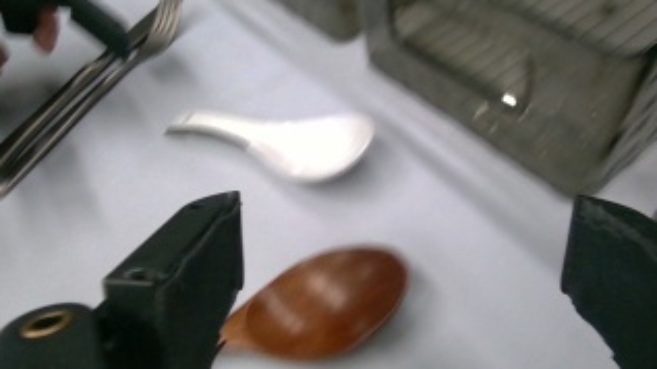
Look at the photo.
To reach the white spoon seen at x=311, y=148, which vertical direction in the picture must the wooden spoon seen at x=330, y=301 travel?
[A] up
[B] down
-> [A] up
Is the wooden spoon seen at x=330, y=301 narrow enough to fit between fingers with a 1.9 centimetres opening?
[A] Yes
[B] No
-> [B] No
